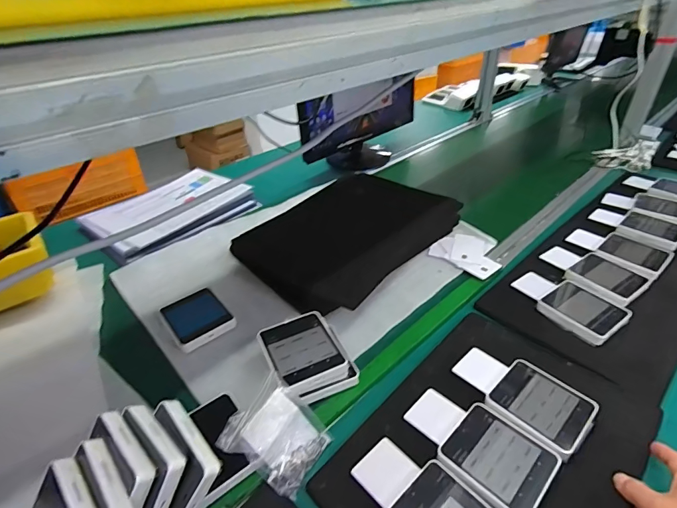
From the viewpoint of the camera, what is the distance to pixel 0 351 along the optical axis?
0.515 metres

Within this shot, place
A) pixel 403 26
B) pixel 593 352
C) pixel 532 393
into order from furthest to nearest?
pixel 593 352 > pixel 532 393 > pixel 403 26

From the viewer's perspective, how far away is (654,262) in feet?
2.140

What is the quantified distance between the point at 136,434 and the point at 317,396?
0.196 meters

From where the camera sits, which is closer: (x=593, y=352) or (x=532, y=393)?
(x=532, y=393)

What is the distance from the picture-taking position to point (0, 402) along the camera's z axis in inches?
17.64

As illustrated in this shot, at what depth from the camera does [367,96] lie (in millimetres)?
1013

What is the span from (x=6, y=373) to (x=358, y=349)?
445 millimetres

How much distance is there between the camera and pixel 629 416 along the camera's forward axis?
1.475 feet

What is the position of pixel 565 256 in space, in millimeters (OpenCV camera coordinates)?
(402, 4, 689)

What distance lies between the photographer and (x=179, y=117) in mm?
234

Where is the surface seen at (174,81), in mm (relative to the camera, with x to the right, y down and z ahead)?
(-97, -101, 230)

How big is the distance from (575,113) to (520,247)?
4.814ft

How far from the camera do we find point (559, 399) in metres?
0.456

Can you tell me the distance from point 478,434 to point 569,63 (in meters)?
1.886

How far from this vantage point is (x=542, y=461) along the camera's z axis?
397 millimetres

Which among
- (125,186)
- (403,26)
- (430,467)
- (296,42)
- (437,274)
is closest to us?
(296,42)

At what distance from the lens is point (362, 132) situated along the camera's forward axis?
1.058 m

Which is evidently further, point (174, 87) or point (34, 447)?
point (34, 447)

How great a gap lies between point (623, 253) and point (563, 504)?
1.535 ft

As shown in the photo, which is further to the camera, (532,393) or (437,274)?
(437,274)

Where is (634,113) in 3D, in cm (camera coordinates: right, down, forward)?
(77.6, -36.9, 102.2)

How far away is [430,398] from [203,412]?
268 mm
